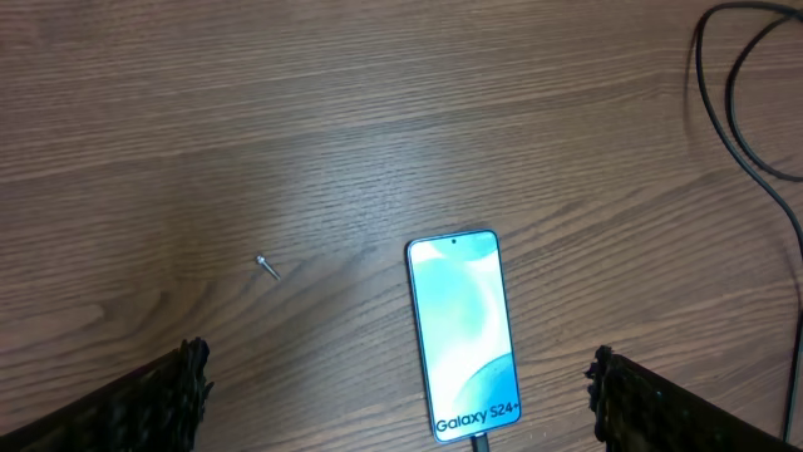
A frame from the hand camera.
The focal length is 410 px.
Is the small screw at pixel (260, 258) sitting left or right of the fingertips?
left
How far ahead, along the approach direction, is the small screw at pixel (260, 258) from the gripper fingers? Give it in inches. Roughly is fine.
approx. 7 in
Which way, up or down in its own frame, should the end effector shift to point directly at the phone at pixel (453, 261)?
down
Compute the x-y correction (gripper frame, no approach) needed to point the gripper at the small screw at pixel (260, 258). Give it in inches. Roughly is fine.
left by 4 in; down by 3 in
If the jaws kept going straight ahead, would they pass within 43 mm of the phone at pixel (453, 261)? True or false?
false
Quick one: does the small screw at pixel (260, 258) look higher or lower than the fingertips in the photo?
higher
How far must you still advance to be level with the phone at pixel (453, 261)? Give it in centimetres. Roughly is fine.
approx. 20 cm
